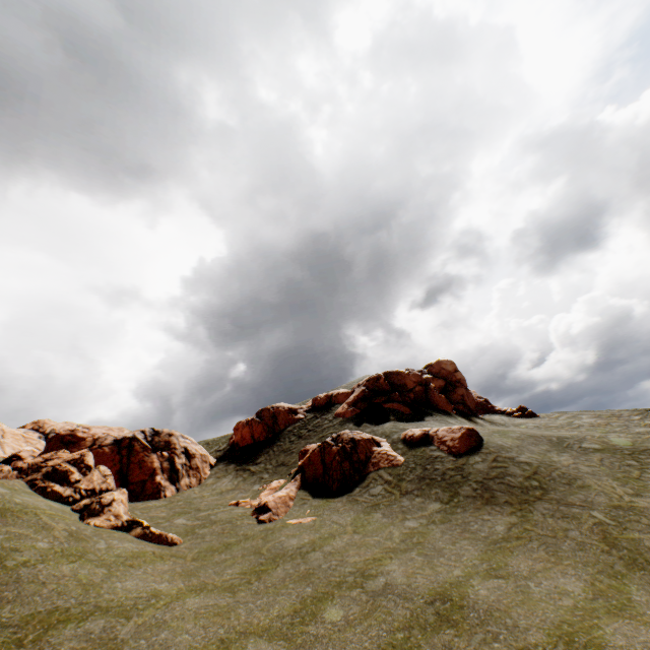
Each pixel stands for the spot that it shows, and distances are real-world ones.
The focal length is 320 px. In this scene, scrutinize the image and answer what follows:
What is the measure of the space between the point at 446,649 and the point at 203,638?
6.20 m

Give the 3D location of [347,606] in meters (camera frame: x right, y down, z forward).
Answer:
(0.68, 8.42, 9.71)

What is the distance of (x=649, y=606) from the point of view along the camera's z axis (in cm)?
852

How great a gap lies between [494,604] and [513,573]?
2262mm

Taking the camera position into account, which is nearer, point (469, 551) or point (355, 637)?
point (355, 637)

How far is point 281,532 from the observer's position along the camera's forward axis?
1566cm

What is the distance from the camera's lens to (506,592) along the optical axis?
9.48 m

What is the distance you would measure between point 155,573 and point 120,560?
167 cm

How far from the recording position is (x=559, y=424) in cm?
3219

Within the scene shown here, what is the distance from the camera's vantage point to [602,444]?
66.7 ft

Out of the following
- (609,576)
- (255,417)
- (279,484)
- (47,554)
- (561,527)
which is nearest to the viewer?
(609,576)

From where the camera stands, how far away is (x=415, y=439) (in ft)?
73.5

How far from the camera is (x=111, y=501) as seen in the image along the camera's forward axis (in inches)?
634

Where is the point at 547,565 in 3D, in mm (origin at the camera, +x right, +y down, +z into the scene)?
(7433, 8008, 10836)

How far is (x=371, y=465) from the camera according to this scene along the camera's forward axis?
2111 cm

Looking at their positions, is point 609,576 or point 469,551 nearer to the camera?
point 609,576

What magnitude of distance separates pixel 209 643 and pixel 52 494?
43.7 feet

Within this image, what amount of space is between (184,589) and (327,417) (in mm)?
21027

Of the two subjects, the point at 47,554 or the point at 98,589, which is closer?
the point at 98,589

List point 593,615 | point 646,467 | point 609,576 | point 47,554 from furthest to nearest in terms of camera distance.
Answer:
1. point 646,467
2. point 47,554
3. point 609,576
4. point 593,615

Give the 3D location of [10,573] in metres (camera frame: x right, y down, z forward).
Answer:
(-9.66, 7.63, 9.98)

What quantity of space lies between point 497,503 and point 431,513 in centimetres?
304

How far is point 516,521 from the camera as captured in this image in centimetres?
1367
